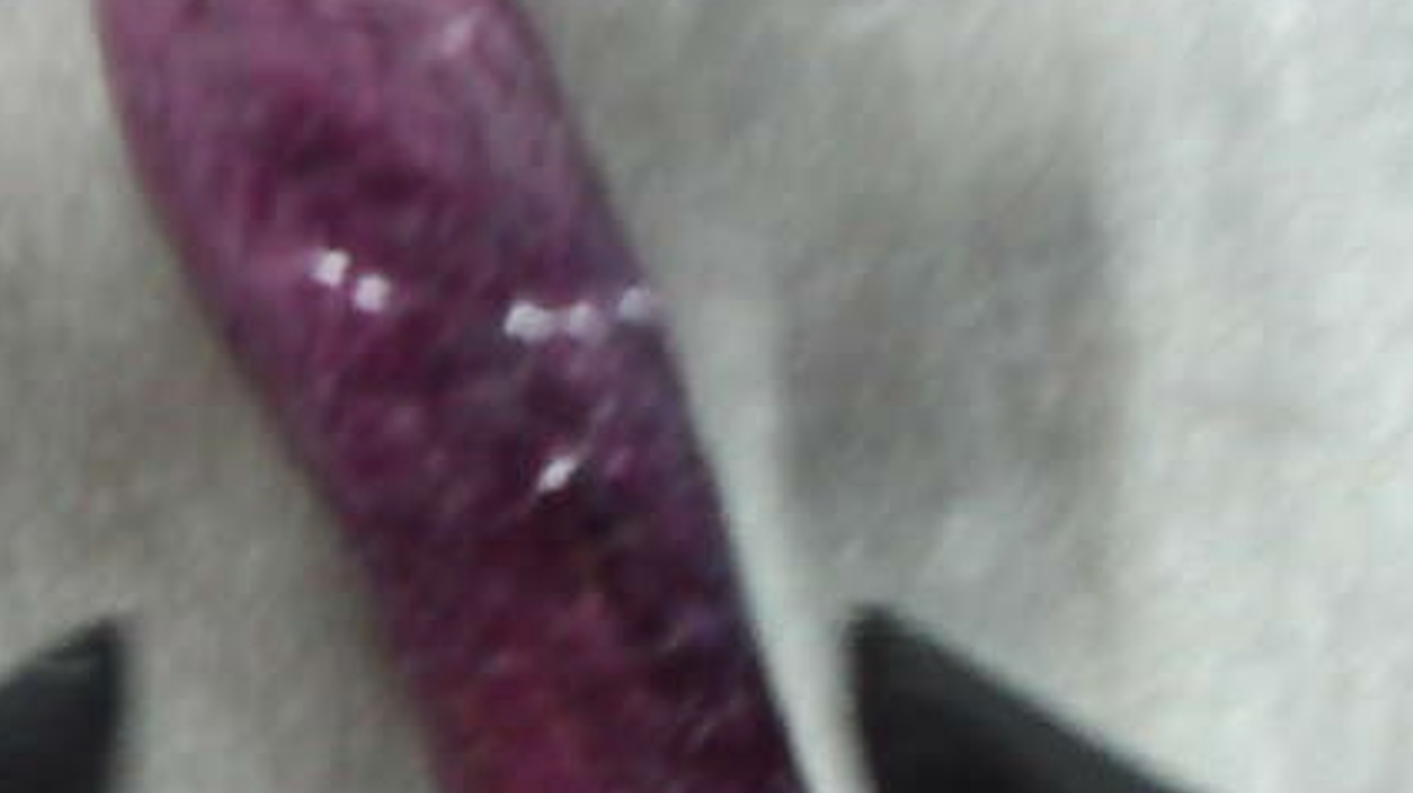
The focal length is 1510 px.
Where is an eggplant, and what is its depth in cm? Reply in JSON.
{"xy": [464, 454], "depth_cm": 13.0}
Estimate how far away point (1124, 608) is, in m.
0.170
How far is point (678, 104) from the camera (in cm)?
17.0
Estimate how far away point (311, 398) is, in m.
0.135
